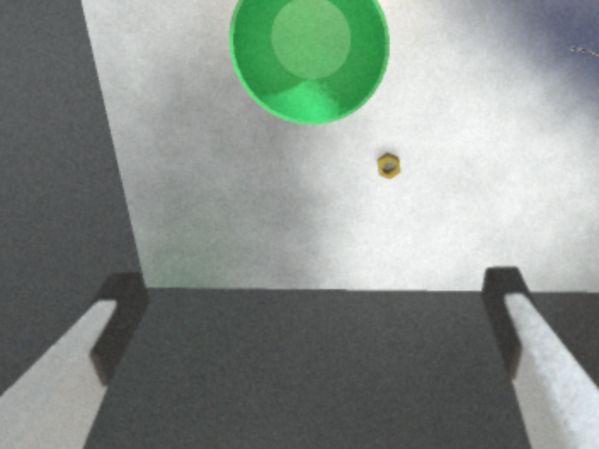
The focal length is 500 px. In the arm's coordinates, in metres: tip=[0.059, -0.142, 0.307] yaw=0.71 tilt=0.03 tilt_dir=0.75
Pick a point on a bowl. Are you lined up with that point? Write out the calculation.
Bowl: pixel (308, 41)
Where the gripper would land: (323, 36)
Offset right in the image ≈ -0.012 m
Offset up in the image ≈ -0.004 m
Image right, in the arm's axes = (cos(yaw), sin(yaw)) = (cos(0.71), sin(0.71)) = (0.758, 0.652)
Image up, in the arm's axes = (-sin(yaw), cos(yaw)) = (-0.652, 0.758)
Move = offset right × image right + offset up × image up = -0.012 × (0.758, 0.652) + (-0.004) × (-0.652, 0.758) = (-0.006, -0.011) m
Target = tip + move = (0.059, -0.142) + (-0.006, -0.011) = (0.053, -0.153) m
Length of the move = √((-0.006)² + (-0.011)²) = 0.013 m
Lined up (within 0.02 m)? 0.013 < 0.02, so yes
